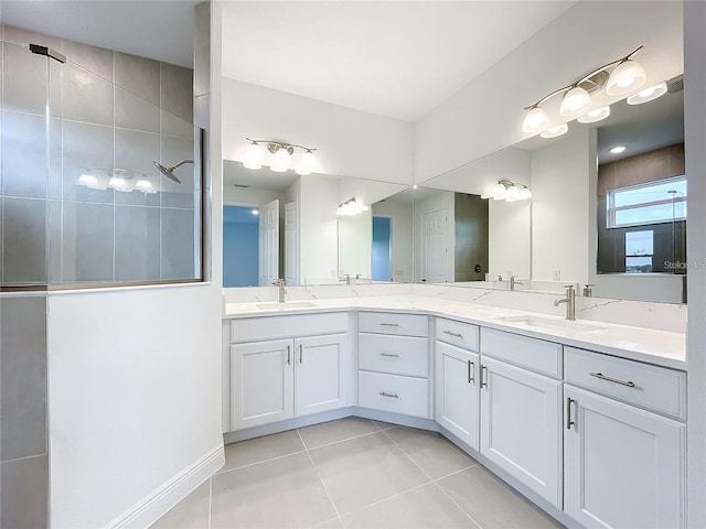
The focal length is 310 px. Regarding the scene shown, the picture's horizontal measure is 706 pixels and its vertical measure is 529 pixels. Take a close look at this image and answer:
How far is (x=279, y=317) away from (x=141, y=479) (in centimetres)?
100

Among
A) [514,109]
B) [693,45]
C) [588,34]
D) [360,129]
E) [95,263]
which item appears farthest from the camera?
[360,129]

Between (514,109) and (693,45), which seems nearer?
(693,45)

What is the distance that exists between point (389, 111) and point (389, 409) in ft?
8.46

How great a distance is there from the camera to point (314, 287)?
2.67 meters

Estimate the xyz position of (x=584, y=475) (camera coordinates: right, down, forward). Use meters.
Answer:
(0.90, 0.82, 1.20)

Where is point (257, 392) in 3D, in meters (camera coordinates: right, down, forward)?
(-0.60, 0.81, 1.95)

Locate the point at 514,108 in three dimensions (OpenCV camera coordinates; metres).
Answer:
(1.11, -1.07, 2.13)

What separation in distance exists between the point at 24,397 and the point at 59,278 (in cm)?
41

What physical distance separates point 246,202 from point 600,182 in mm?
2322

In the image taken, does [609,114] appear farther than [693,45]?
Yes

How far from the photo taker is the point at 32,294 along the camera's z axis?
104 centimetres

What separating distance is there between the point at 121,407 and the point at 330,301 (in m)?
1.56

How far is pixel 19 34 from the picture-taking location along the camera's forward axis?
1.89 metres

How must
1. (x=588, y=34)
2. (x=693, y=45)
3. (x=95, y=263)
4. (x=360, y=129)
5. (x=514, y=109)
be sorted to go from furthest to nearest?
(x=360, y=129), (x=514, y=109), (x=588, y=34), (x=95, y=263), (x=693, y=45)

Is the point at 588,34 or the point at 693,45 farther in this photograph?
the point at 588,34

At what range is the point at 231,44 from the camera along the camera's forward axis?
6.72 ft

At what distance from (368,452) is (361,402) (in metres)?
0.41

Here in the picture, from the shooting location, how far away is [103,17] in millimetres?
1813

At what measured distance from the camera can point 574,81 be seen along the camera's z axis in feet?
5.80

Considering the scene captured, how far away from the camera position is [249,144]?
2447 millimetres

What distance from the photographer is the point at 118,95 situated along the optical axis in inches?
77.9

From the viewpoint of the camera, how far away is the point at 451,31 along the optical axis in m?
1.95
